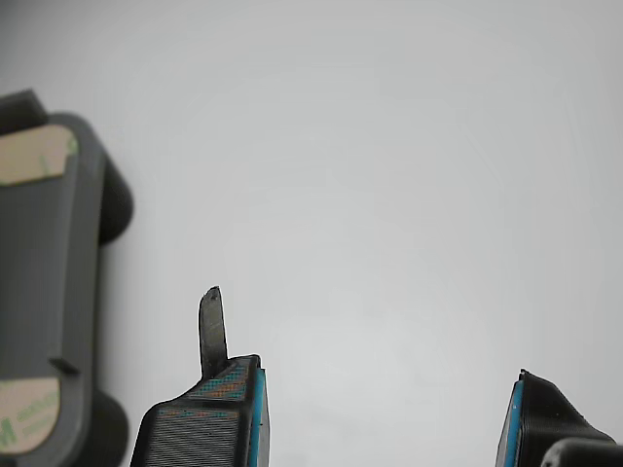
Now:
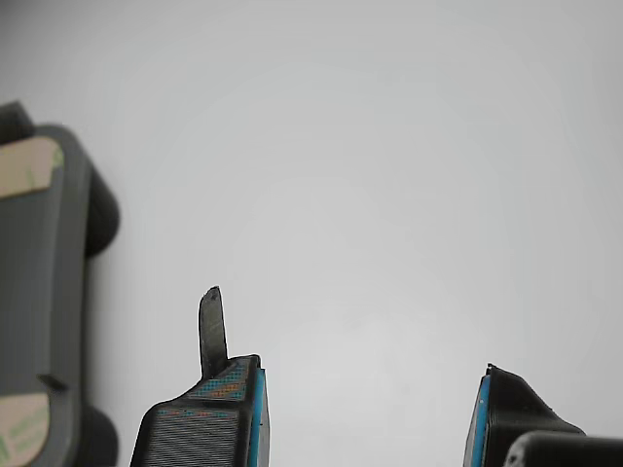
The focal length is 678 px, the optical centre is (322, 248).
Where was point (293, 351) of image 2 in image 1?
[302, 339]
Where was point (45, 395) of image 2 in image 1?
[55, 380]
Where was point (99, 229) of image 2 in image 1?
[113, 216]
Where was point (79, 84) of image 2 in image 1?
[93, 74]
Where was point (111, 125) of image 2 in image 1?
[125, 115]
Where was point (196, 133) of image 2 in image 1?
[209, 124]
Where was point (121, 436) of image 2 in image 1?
[131, 420]
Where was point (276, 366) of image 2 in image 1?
[286, 354]
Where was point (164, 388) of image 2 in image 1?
[171, 377]
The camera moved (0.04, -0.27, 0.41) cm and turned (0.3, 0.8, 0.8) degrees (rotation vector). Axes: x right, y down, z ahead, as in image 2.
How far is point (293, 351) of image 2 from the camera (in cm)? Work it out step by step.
Same point in image 1: (302, 339)
Lens distortion: small
With the camera's turn undone = (302, 339) rotated by (-0.3, -0.8, -0.8) degrees = (294, 343)
Shift in y = 343 − 351 = -8 px, too small to triangulate
Depth by eye ≈ 27.7 cm
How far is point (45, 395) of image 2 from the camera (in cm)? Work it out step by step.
Same point in image 1: (55, 380)
Lens distortion: too large to triangulate
Depth by eye ≈ 24.0 cm
